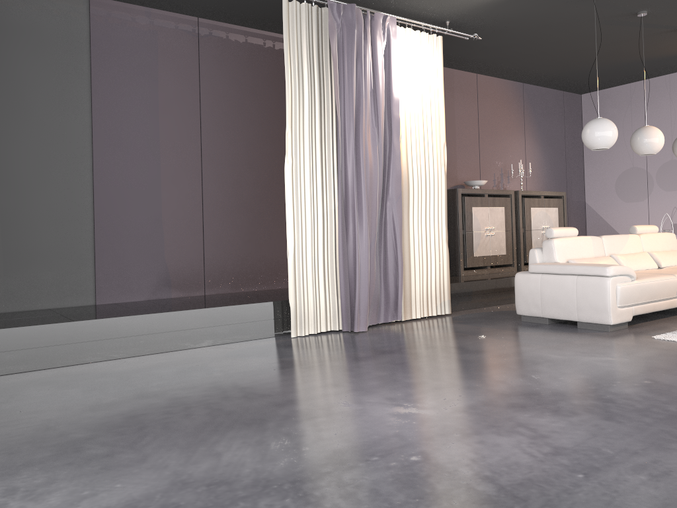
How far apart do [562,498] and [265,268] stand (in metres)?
4.48

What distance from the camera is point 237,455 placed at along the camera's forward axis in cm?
226

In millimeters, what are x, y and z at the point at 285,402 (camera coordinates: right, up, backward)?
(-267, -900, -2970)

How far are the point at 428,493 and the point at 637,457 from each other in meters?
0.83

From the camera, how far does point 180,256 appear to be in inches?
218

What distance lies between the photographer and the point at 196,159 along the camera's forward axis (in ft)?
18.5

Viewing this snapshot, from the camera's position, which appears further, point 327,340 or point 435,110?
point 435,110

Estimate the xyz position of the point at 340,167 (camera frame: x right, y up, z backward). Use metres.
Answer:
(0.02, 0.49, -4.99)

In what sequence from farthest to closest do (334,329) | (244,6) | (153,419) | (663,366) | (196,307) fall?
(244,6) → (334,329) → (196,307) → (663,366) → (153,419)

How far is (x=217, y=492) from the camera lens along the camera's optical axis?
6.35 ft

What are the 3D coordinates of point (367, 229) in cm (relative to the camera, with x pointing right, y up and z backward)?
(25, -4, -509)

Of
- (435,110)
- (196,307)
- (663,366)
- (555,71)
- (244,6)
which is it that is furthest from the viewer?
(555,71)

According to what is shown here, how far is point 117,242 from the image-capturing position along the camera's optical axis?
5.19 metres

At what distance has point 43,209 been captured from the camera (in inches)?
192

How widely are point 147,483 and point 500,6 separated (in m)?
5.19

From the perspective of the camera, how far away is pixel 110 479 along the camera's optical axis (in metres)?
2.07

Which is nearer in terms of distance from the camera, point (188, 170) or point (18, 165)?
point (18, 165)

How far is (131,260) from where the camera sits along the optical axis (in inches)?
207

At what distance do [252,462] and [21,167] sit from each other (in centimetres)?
371

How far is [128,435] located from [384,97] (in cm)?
374

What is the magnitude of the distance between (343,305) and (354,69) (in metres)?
2.05

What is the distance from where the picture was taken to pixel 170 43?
5532 millimetres

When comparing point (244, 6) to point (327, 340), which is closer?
point (327, 340)
